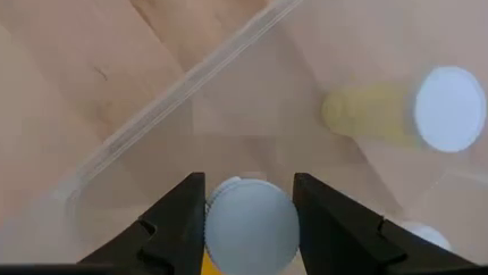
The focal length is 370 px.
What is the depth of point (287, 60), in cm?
17.1
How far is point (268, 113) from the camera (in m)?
0.171
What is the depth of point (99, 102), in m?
0.154
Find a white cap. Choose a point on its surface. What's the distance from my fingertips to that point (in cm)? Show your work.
Where the fingertips would meet: at (254, 186), depth: about 10.9 cm
White cap: at (448, 107), depth: about 11.2 cm
Forward = object depth - fingertip depth = 11.2 - 10.9 = 0.3 cm
Right of the fingertips: about 6.1 cm
Down from the fingertips: about -2.3 cm
Straight-line distance = sqrt(forward^2 + right^2 + down^2) = sqrt(0.3^2 + 6.1^2 + (-2.3)^2) = 6.5 cm
